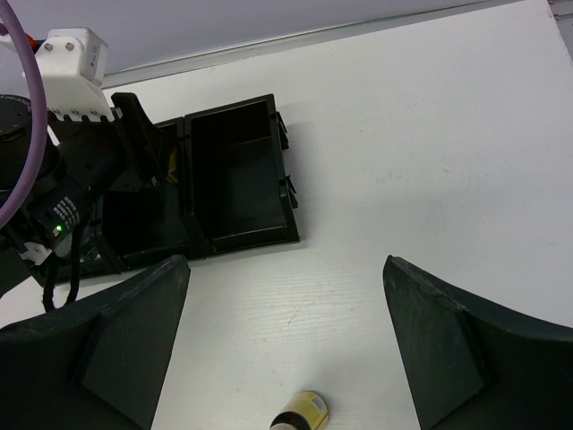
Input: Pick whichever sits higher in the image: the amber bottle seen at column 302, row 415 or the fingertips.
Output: the fingertips
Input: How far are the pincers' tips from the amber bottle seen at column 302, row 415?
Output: ~211 millimetres
